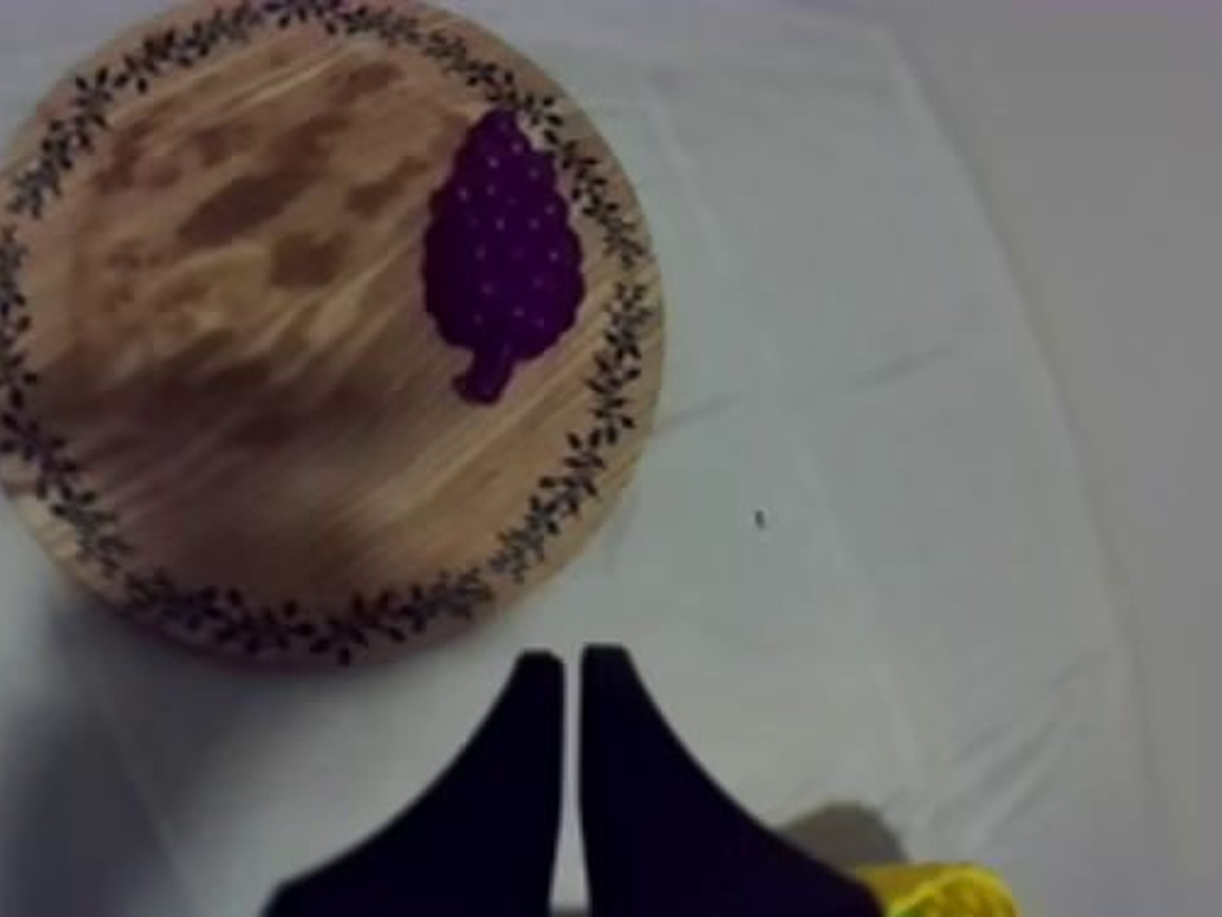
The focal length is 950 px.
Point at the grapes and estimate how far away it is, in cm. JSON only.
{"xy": [503, 247], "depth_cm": 36.3}
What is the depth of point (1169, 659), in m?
0.54
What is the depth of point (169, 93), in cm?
35.6
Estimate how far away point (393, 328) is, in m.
0.39
